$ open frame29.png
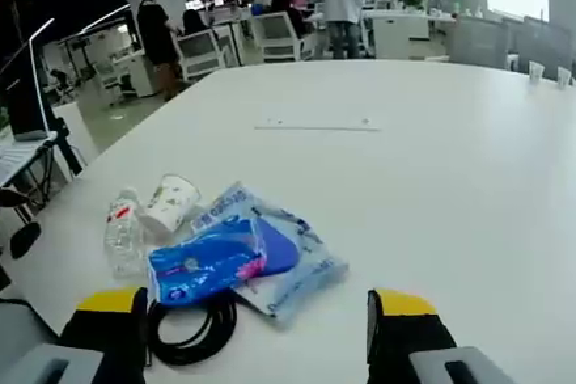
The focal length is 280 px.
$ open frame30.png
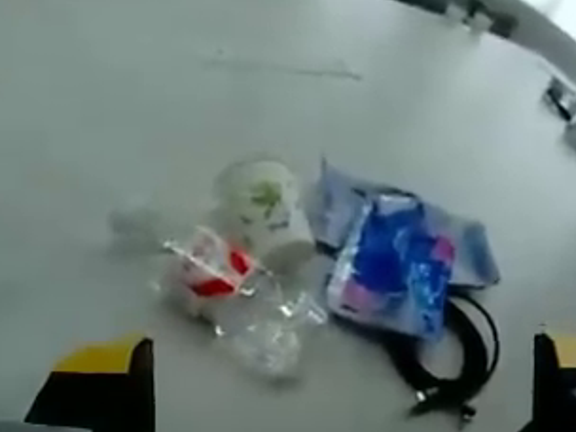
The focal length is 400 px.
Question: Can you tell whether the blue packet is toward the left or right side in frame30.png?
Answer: right

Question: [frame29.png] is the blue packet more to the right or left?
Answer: left

